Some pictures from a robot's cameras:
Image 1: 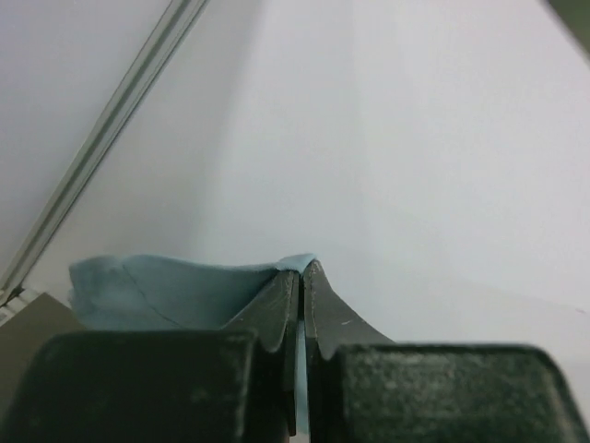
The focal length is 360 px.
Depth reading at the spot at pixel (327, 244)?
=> 64.4 cm or so.
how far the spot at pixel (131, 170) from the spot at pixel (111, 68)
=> approx 18.3 cm
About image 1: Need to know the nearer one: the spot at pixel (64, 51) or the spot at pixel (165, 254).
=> Looks like the spot at pixel (64, 51).
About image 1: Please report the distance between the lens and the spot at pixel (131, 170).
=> 61.5 cm, roughly.
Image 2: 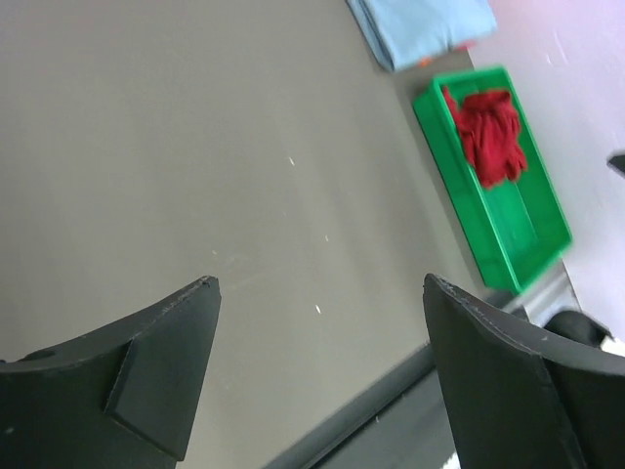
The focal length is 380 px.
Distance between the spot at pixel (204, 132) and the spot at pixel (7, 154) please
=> Straight line: 18.0 cm.
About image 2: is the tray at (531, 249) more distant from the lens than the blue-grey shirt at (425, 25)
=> Yes.
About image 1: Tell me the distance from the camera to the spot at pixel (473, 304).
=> Roughly 67.2 cm from the viewpoint.
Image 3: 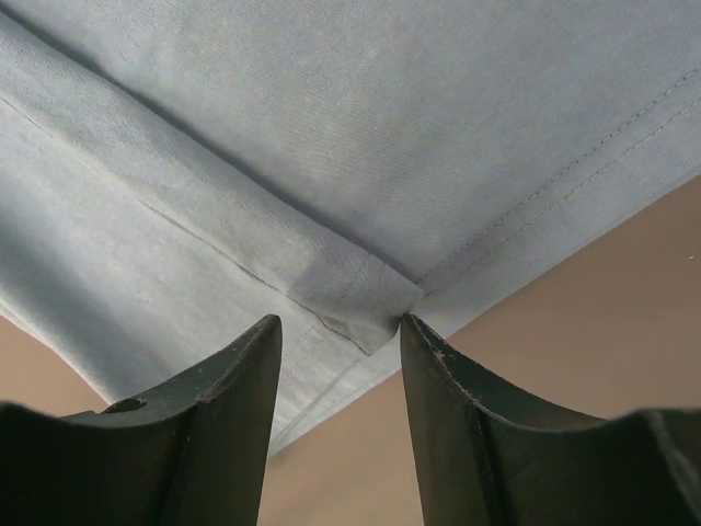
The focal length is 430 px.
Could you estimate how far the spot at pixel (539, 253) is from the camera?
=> About 14.2 cm from the camera.
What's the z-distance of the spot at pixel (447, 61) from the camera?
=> The spot at pixel (447, 61) sits about 11.9 cm away.
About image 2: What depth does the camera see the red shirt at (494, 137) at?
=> Depth: 58.6 cm.
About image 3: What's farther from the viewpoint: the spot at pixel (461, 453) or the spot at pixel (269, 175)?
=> My answer is the spot at pixel (269, 175).
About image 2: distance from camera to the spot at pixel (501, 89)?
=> Roughly 73.0 cm from the viewpoint.
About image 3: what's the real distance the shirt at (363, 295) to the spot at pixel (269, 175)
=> About 5.3 cm apart.
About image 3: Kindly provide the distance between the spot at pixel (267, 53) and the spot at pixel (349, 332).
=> About 10.2 cm, straight-line.
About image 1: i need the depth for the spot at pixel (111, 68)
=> Its depth is about 47.9 cm.
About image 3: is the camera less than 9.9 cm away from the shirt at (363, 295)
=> No.
